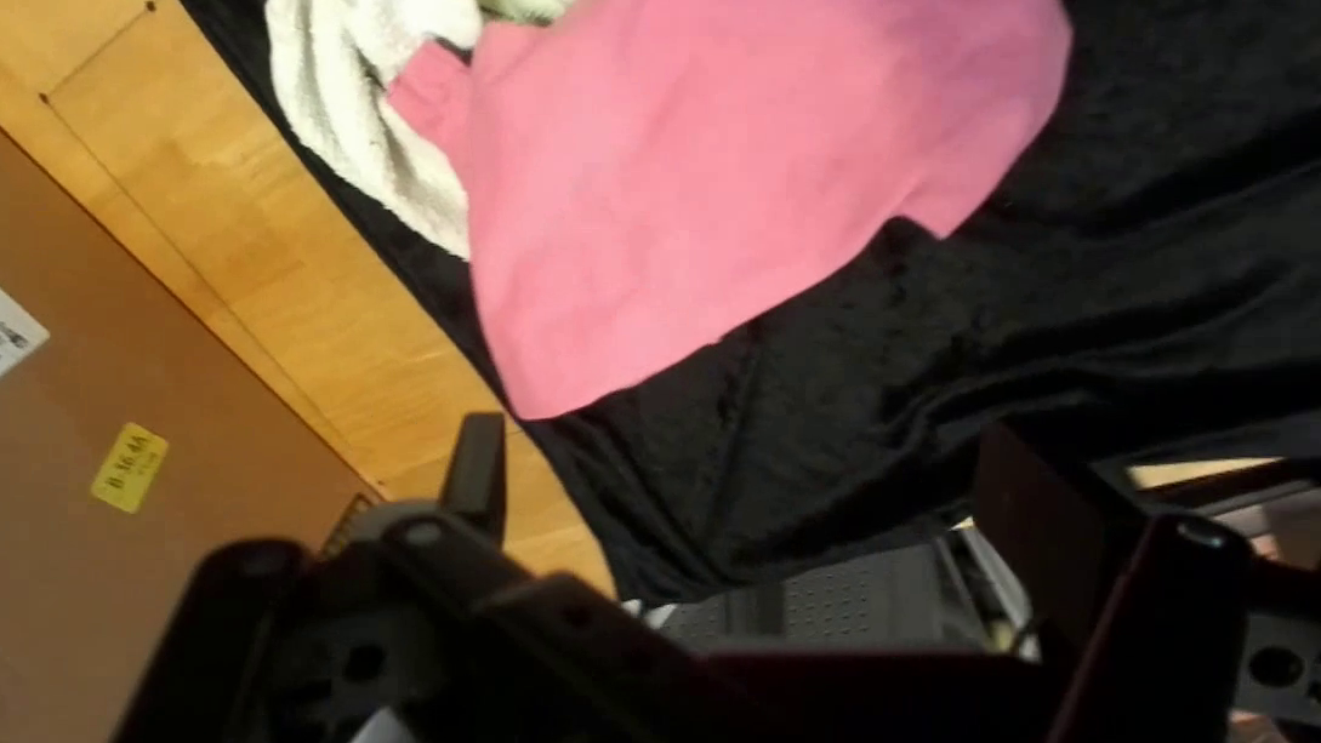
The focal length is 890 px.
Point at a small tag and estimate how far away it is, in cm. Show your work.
Position in the image: (132, 461)
Opposite edges: (111, 504), (148, 431)
Size in pixels = sqrt((148 - 111)**2 + (504 - 431)**2) = 82 px
True size ~ 4.5 cm
Distance = focal length * true size / size in pixels = 890 * 4.5 / 82 = 48.8 cm
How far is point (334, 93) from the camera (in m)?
0.389
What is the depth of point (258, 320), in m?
0.550
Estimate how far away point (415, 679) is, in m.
0.116
